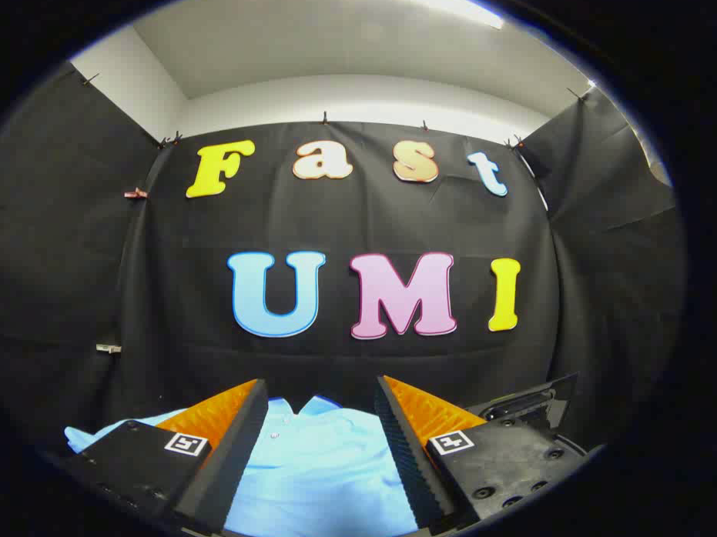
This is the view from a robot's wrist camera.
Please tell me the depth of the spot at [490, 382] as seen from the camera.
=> The camera is 30.8 in from the spot at [490, 382].
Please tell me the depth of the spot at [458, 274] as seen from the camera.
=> The camera is 34.7 in from the spot at [458, 274].
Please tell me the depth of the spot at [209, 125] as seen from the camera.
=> The camera is 38.0 in from the spot at [209, 125].
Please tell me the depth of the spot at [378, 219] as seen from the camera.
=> The camera is 35.9 in from the spot at [378, 219].
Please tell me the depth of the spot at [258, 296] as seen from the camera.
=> The camera is 31.3 in from the spot at [258, 296].
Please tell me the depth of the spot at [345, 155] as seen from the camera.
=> The camera is 38.5 in from the spot at [345, 155].
